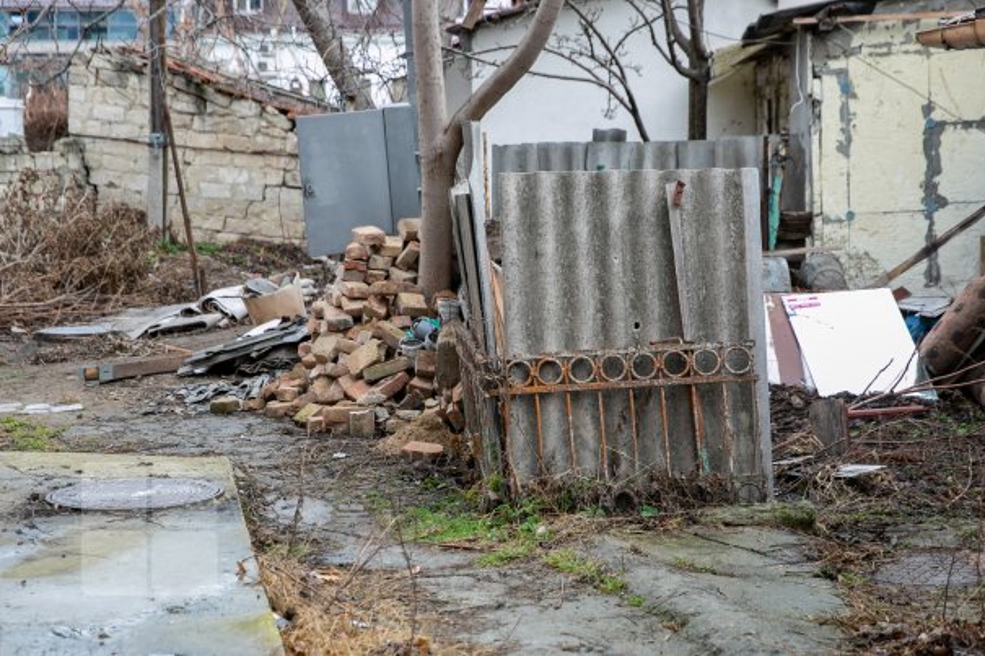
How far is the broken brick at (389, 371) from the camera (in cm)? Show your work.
Edge pixels: (362, 378), (409, 359)
True span ≈ 39.0 cm
Apparent span = √((409 − 362)² + (378 − 359)²) = 51 px
Focal length ≈ 1420 px
Depth = focal length × true span ÷ apparent span = 1420 × 39.0 ÷ 51 = 1085.9 cm
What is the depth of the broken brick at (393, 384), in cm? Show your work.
Edge pixels: (380, 393), (409, 376)
True span ≈ 26.0 cm
Apparent span = √((409 − 380)² + (393 − 376)²) = 34 px
Depth = focal length × true span ÷ apparent span = 1420 × 26.0 ÷ 34 = 1085.9 cm
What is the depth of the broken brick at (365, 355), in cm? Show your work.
Edge pixels: (346, 368), (384, 344)
True span ≈ 34.9 cm
Apparent span = √((384 − 346)² + (368 − 344)²) = 45 px
Depth = focal length × true span ÷ apparent span = 1420 × 34.9 ÷ 45 = 1101.3 cm
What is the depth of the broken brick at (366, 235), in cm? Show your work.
Edge pixels: (351, 235), (386, 235)
True span ≈ 29.6 cm
Apparent span = 386 − 351 = 35 px
Depth = focal length × true span ÷ apparent span = 1420 × 29.6 ÷ 35 = 1200.9 cm
